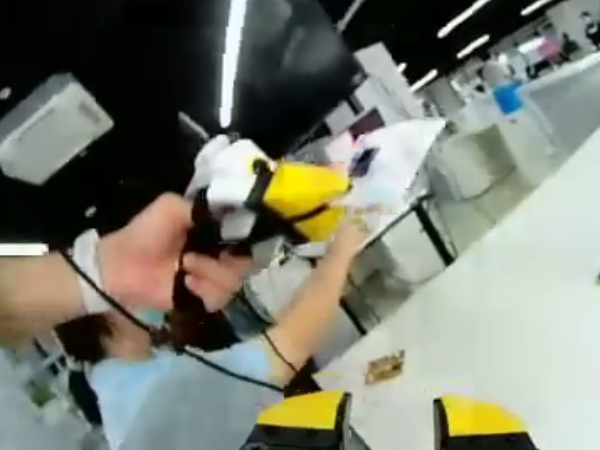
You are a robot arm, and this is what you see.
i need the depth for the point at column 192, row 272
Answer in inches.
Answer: 10.6 inches
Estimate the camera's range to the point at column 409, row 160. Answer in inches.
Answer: 6.6 inches
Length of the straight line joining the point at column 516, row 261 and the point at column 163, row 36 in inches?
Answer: 114.9 inches
